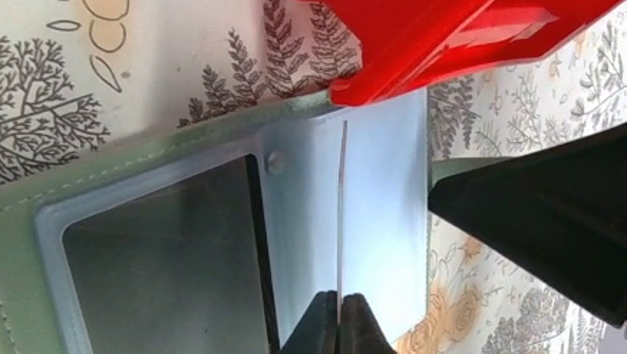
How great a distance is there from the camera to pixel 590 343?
0.52m

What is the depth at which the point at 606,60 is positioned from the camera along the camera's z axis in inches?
15.56

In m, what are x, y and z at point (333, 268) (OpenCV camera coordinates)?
(0.007, 0.029, 0.192)

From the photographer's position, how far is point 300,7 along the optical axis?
0.17m

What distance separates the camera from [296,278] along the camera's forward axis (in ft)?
0.59

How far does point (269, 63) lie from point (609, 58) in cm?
31.0

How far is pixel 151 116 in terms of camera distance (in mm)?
145

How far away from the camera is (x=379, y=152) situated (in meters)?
0.20

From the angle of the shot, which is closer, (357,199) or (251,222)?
(251,222)

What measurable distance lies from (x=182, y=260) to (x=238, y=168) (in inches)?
1.05

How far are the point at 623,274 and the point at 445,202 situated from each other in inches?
2.54

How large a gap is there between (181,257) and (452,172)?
0.13 meters

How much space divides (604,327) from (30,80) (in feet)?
1.83

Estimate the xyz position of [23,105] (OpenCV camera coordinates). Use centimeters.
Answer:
(-5.5, -1.3, 12.2)

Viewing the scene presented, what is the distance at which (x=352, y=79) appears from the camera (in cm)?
15.0

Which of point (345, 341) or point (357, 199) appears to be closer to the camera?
point (345, 341)

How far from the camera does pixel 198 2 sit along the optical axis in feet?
0.49

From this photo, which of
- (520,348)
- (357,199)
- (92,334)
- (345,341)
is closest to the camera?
(345,341)

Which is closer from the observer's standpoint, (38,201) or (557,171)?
(38,201)

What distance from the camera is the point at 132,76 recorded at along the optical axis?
139 millimetres

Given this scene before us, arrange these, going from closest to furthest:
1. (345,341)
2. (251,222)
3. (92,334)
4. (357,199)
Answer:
(345,341)
(92,334)
(251,222)
(357,199)

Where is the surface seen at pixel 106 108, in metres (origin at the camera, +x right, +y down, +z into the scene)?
(-0.044, -0.014, 0.136)

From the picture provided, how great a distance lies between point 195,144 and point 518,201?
0.12 meters
